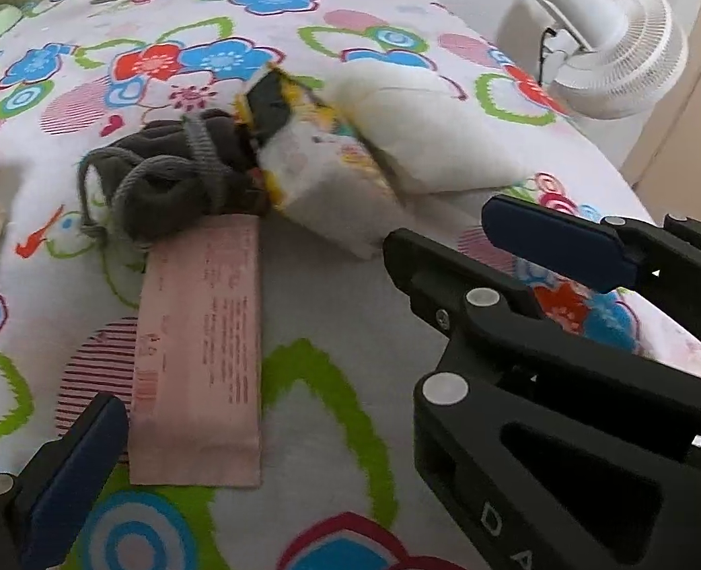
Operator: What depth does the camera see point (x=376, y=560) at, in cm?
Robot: 9.5 cm.
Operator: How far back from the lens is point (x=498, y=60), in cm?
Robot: Point (x=498, y=60) sits about 28.2 cm away.
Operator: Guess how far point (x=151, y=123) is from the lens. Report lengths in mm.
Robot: Its depth is about 181 mm.
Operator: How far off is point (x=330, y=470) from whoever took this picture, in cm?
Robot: About 10.9 cm from the camera.
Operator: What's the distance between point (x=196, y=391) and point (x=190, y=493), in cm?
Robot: Around 3.0 cm, point to point.
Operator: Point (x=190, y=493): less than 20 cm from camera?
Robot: Yes.
